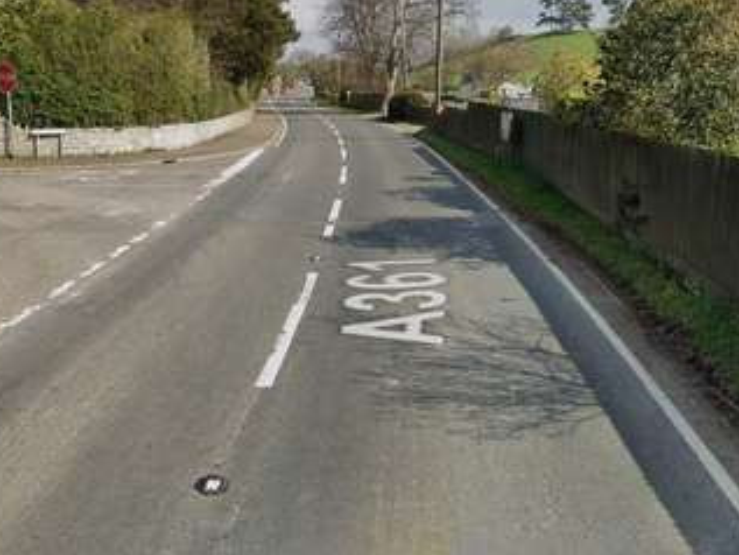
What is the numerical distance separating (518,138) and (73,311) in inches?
595

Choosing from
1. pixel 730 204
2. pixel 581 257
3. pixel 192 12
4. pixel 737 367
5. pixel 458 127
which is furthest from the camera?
pixel 192 12

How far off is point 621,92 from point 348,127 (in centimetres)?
3118

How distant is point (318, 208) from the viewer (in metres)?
14.5

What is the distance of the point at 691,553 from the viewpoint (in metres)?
3.96

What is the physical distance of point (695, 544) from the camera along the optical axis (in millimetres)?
4030

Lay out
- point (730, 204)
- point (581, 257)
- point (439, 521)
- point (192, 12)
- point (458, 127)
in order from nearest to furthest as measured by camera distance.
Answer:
point (439, 521) < point (730, 204) < point (581, 257) < point (458, 127) < point (192, 12)

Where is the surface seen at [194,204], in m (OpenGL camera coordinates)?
(-3.59, 1.58, -15.17)

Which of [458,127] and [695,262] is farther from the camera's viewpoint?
[458,127]

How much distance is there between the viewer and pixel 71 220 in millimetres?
13395

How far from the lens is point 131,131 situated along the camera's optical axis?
24.7 m

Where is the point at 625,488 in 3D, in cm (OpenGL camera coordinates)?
(157, -126, -458)

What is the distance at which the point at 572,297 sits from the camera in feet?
28.1

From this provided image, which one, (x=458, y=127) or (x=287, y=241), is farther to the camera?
(x=458, y=127)

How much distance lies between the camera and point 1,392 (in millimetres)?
6134

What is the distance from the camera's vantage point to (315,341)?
23.4 feet

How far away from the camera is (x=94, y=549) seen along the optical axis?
408 centimetres

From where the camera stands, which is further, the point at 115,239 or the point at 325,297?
the point at 115,239

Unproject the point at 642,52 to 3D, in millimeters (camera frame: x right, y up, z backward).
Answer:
(4359, 3609, -11236)

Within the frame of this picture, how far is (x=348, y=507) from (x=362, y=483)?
0.87ft

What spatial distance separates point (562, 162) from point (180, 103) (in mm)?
16688

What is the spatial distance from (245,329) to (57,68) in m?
19.0

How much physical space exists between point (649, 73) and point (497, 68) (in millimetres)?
58587
